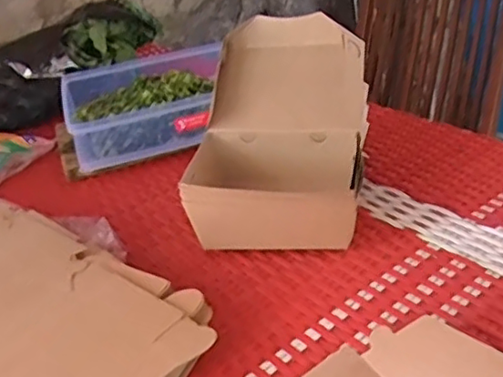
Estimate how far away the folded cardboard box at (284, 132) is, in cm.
53.4
